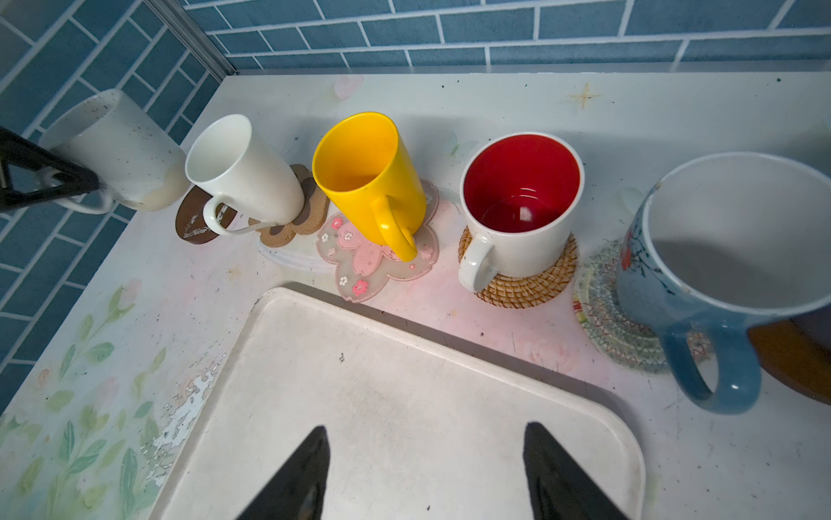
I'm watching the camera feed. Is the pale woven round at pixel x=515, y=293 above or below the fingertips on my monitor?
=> In the photo, the pale woven round at pixel x=515, y=293 is above the fingertips.
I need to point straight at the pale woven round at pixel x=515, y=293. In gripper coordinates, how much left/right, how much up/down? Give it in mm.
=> Shift 86 mm right and 50 mm down.
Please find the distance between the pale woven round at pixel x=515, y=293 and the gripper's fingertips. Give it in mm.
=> I'd put it at 196 mm.
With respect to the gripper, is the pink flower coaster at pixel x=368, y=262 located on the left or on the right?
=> Left.
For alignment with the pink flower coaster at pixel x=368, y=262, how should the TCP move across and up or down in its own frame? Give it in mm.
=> Go 60 mm left and 53 mm down.
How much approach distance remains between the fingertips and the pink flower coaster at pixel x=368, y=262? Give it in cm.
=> Roughly 23.5 cm ahead of the tips.
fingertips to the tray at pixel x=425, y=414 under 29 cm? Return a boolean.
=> true
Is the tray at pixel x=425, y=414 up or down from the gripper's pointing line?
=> Move down.
